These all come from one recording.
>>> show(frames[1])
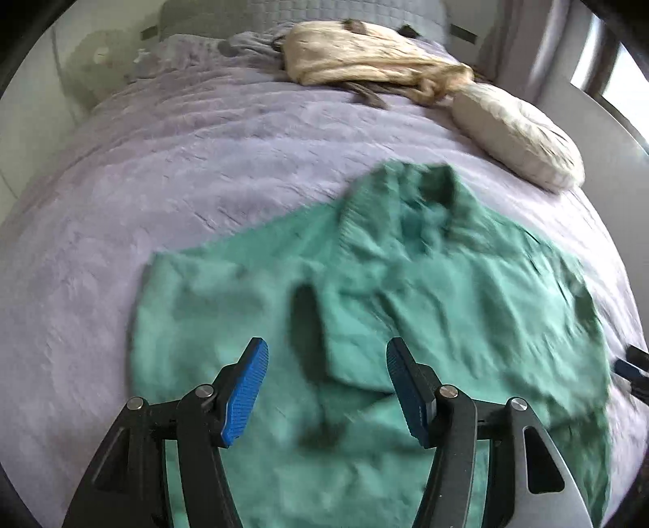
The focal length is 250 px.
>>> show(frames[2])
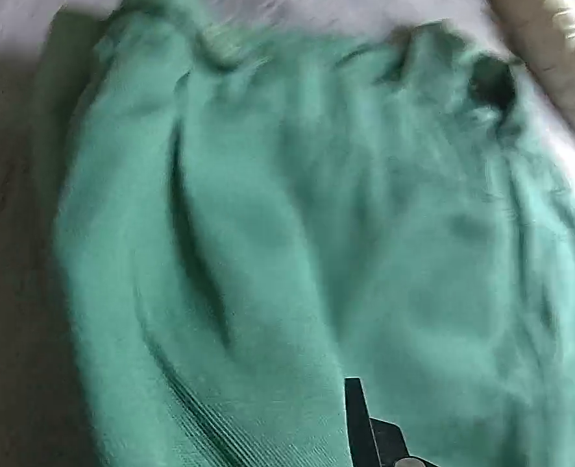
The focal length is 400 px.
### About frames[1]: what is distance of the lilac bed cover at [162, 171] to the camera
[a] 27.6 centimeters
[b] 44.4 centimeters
a

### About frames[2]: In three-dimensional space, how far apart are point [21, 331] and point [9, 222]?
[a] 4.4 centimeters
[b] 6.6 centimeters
a

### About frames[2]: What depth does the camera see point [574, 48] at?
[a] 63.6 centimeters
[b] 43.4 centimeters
b

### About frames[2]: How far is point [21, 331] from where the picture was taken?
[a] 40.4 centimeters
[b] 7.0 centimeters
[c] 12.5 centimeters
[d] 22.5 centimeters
c

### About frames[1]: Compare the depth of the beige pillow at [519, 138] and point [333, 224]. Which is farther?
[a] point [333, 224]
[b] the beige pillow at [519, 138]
b

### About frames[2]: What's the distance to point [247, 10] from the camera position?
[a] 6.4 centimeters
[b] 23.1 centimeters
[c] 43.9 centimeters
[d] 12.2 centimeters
b

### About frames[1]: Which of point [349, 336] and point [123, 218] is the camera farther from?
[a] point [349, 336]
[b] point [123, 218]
b

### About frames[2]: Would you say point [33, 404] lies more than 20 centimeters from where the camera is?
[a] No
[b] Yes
a

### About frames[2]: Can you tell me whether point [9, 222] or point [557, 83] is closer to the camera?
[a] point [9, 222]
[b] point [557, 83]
a

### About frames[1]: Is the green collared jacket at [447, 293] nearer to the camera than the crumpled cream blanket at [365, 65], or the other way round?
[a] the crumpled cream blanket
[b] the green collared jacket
b

